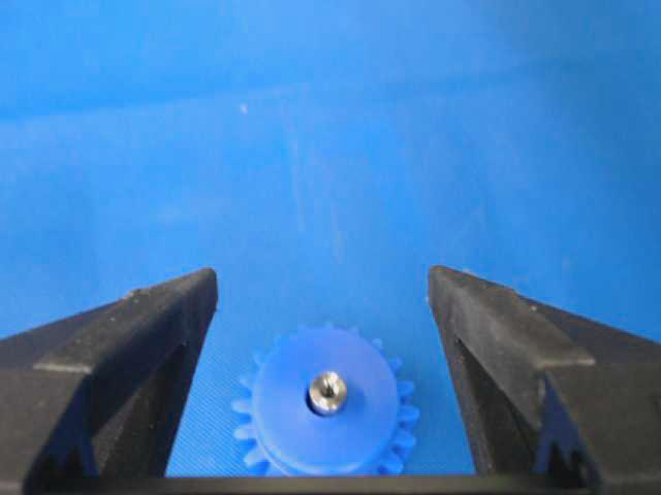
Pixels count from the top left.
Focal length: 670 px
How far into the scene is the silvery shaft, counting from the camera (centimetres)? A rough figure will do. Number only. 21
